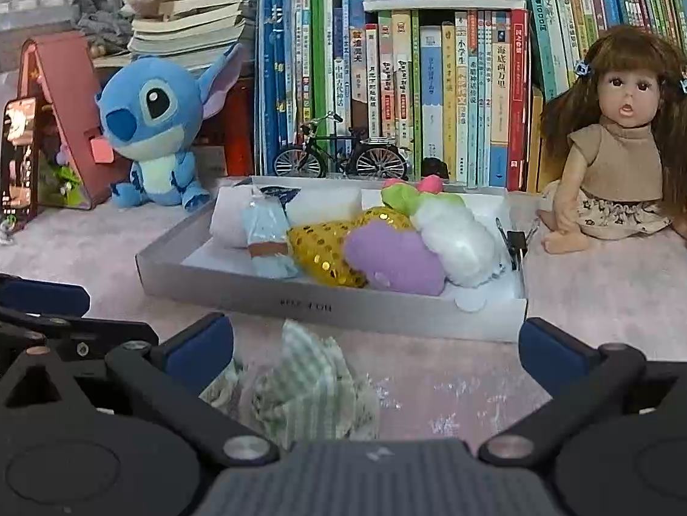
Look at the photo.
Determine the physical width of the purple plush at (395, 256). Somewhere near 7.8cm.
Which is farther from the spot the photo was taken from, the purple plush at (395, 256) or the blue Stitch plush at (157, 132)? The blue Stitch plush is farther.
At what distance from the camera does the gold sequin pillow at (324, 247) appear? Looks like 34.7cm.
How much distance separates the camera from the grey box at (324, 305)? I'd say 30.2cm.
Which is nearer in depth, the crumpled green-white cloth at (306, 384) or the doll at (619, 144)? It looks like the crumpled green-white cloth is nearer.
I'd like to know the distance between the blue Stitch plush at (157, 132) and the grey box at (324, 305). Approximately 31.8cm.
